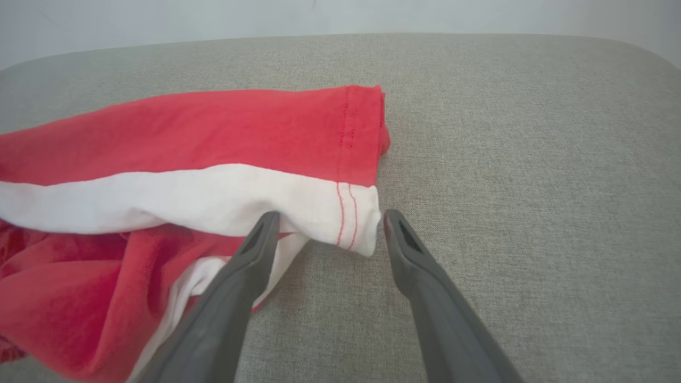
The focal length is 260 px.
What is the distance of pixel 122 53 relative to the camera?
0.33m

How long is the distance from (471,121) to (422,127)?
4.1 centimetres

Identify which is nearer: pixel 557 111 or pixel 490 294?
pixel 490 294

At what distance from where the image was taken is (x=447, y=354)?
59mm

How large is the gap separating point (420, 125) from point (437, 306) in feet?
0.56

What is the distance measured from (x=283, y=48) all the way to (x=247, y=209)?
0.964ft

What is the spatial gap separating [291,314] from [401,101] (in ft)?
0.63

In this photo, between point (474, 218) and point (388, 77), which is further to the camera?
point (388, 77)

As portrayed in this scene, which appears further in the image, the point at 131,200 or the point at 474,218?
the point at 474,218

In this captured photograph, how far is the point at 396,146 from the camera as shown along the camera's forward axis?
19.4 centimetres

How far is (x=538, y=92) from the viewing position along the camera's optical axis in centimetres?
22.7

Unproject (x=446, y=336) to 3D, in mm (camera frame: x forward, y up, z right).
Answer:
(62, -30, 25)

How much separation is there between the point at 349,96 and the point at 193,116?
0.276 feet

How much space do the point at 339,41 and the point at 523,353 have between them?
35.8cm

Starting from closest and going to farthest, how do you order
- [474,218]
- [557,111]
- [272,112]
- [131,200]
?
[131,200]
[272,112]
[474,218]
[557,111]

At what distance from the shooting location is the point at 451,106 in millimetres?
218

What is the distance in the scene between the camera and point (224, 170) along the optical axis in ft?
0.37

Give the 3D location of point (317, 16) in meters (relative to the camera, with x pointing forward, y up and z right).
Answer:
(0.486, 0.372, -0.045)

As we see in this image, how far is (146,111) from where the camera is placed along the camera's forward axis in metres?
0.14

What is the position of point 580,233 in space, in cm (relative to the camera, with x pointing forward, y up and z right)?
(15.0, -1.3, 14.1)

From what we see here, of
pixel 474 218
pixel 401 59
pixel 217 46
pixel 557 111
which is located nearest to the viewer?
pixel 474 218

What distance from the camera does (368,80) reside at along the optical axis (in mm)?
248

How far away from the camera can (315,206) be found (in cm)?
10.7
